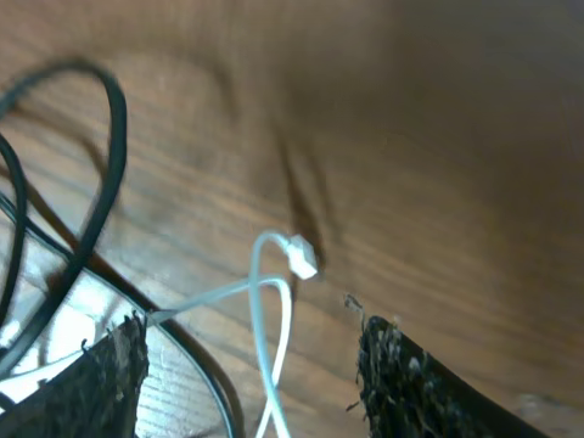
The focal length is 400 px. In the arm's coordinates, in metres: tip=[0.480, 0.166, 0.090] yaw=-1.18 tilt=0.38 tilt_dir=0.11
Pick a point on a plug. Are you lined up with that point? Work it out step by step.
Plug: pixel (301, 253)
Going straight down, the gripper lands at: (223, 279)
Error right in the picture ≈ 0.037 m
Error up in the picture ≈ 0.011 m
Picture right, in the arm's axes = (cos(yaw), sin(yaw)) = (cos(-1.18), sin(-1.18)) = (0.381, -0.925)
Picture up, in the arm's axes = (-sin(yaw), cos(yaw)) = (0.925, 0.381)
Move = error right × picture right + error up × picture up = 0.037 × (0.381, -0.925) + 0.011 × (0.925, 0.381) = (0.024, -0.030) m
Target = tip + move = (0.480, 0.166) + (0.024, -0.030) = (0.504, 0.136) m
Distance to move = √(0.024² + (-0.030)²) = 0.038 m
Lined up (within 0.02 m)? 0.038 ≥ 0.02, so no
